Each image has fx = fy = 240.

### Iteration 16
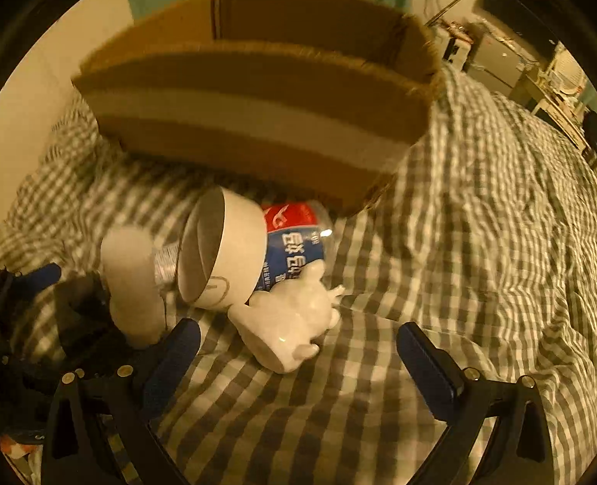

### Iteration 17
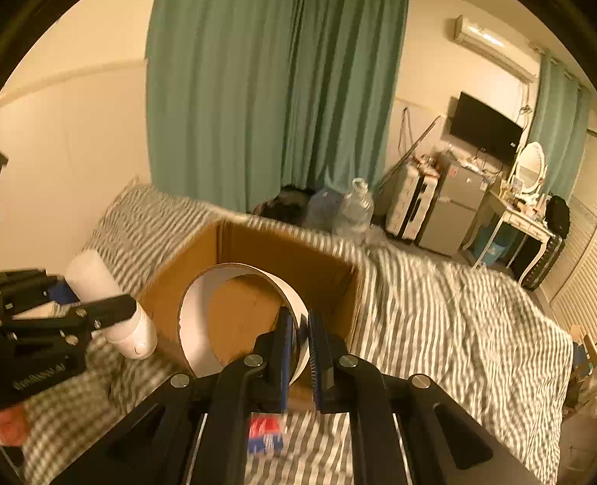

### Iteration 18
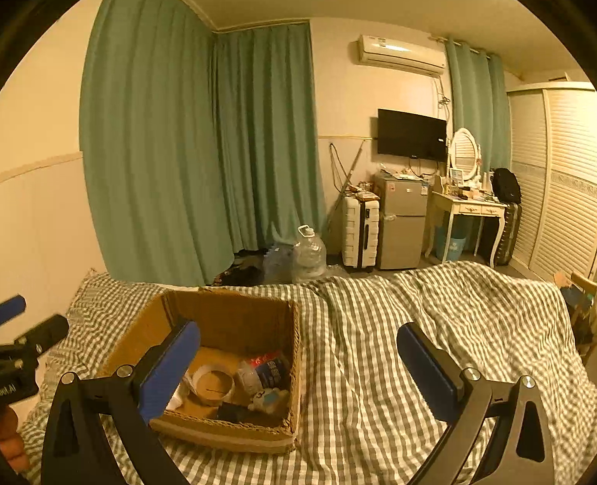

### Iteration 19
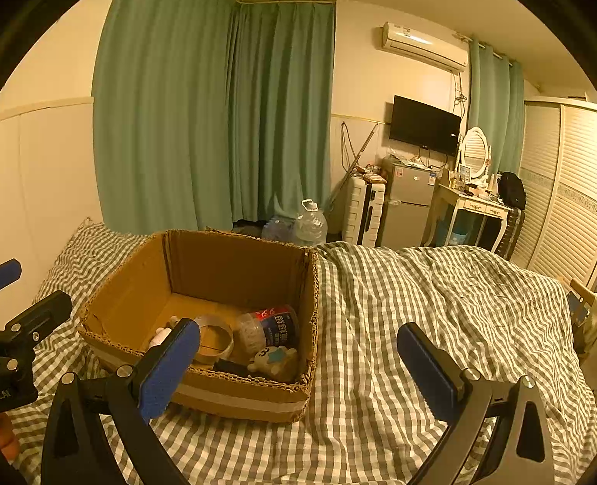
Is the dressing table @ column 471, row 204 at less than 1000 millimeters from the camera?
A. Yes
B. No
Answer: B
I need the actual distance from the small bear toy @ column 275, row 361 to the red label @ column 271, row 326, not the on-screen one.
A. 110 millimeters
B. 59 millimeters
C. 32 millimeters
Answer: B
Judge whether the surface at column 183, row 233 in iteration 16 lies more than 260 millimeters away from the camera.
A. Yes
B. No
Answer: B
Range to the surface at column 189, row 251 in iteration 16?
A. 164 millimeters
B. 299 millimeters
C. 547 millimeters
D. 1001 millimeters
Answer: A
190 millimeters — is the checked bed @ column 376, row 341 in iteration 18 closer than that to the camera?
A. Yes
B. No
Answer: B
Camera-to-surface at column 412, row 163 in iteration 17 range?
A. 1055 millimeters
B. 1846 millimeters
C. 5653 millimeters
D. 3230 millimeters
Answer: B
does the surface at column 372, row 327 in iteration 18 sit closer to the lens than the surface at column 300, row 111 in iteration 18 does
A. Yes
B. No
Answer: A
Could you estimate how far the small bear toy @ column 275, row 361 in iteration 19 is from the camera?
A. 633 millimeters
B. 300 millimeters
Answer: B
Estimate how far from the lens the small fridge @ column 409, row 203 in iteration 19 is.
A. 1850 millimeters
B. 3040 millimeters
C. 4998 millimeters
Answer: A
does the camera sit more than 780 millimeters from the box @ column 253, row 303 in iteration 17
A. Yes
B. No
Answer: B
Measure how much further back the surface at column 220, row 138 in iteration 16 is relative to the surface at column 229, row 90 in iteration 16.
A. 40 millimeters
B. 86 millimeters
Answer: A
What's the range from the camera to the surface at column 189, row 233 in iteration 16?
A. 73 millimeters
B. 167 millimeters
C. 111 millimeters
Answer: B
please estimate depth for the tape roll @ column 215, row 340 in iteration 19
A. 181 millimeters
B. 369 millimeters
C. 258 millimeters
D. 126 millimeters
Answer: B
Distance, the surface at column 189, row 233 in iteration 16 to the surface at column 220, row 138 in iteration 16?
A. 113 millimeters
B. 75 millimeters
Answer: B
